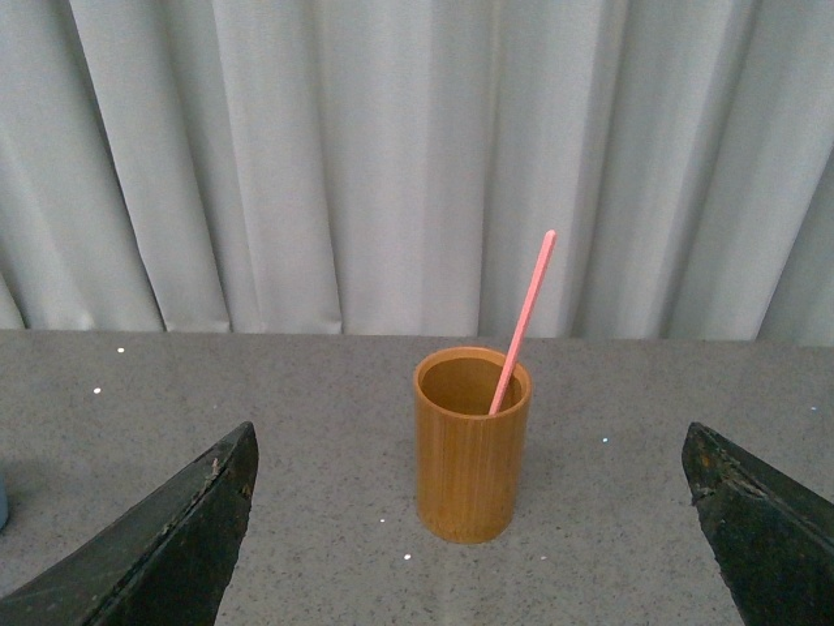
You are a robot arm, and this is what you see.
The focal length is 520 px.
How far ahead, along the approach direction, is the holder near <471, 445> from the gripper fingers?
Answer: I'd say 0.181 metres.
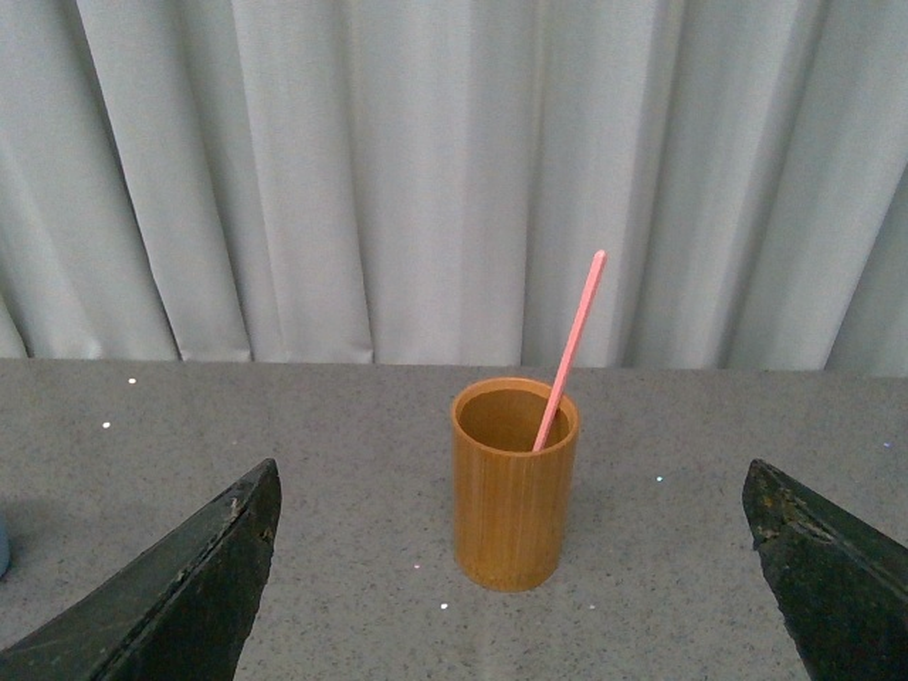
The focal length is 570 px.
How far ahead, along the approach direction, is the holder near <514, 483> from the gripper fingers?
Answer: I'd say 0.180 metres.
